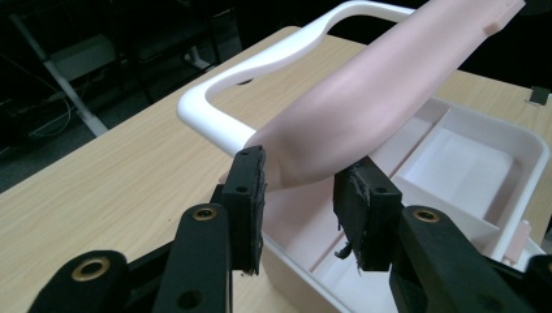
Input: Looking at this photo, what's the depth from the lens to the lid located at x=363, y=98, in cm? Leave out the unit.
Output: 8.2
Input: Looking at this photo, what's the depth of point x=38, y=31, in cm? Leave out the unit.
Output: 130.6
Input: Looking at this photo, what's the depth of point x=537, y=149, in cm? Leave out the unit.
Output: 22.5
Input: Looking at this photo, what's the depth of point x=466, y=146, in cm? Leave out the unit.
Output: 26.4
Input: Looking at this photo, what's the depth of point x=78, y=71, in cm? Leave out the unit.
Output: 143.4
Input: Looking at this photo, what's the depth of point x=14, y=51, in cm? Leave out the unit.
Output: 137.3
